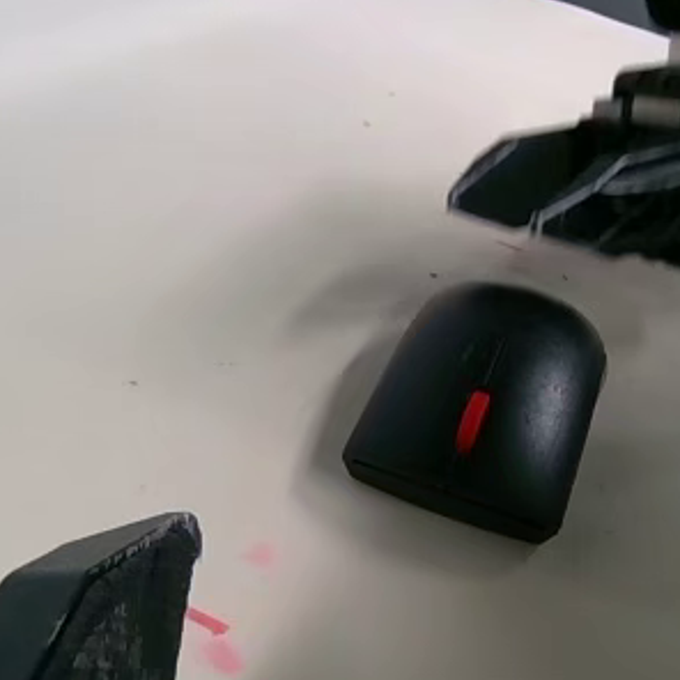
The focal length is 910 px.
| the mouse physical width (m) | 0.059 |
